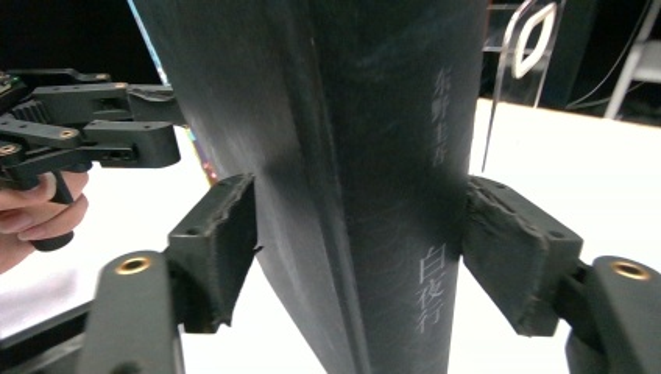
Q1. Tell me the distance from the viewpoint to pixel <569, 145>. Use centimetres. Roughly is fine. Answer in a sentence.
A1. I'd estimate 34 centimetres.

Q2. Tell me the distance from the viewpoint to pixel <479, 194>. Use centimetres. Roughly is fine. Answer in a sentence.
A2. I'd estimate 8 centimetres.

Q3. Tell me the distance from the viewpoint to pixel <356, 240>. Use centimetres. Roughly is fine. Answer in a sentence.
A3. I'd estimate 7 centimetres.

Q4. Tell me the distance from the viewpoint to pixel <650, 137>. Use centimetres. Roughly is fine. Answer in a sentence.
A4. I'd estimate 33 centimetres.

